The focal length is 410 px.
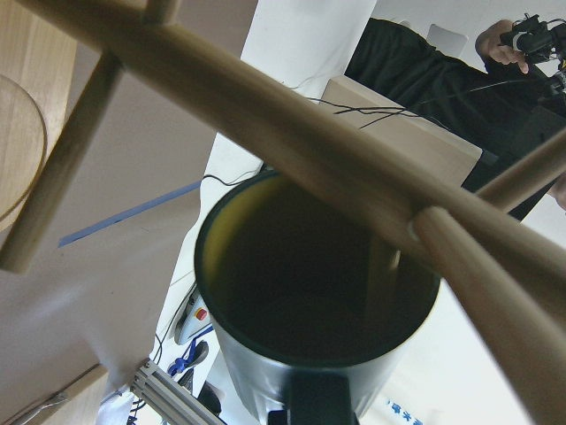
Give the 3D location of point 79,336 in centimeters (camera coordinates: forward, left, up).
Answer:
(47.3, 23.5, -14.0)

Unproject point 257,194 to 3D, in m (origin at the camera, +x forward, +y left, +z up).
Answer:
(0.148, 0.009, 0.007)

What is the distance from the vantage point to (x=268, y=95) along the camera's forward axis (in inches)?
4.94

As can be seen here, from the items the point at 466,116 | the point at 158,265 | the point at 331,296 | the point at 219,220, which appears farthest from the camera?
the point at 466,116

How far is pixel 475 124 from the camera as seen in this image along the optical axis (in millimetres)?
1186

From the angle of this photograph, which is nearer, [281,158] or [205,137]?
[281,158]

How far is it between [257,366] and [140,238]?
1.264ft

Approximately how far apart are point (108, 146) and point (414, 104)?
1.108m

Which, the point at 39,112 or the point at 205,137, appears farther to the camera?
the point at 205,137

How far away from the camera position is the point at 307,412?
10.0cm

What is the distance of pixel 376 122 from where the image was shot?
98.9 cm

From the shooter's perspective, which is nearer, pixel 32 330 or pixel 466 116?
pixel 32 330

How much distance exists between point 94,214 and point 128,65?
0.866ft

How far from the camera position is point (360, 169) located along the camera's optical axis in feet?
0.379

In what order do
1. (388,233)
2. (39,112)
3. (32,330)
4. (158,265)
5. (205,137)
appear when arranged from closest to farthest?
(388,233)
(39,112)
(32,330)
(205,137)
(158,265)

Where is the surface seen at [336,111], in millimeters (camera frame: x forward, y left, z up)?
(1029, -133, 259)

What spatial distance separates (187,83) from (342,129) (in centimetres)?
5.4

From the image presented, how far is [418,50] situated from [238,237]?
51.59 inches

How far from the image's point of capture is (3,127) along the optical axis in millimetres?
248

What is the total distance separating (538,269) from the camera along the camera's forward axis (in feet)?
0.329

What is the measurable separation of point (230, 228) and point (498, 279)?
0.091 m

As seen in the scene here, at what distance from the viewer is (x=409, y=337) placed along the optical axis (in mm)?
113

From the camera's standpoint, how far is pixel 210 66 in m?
0.131
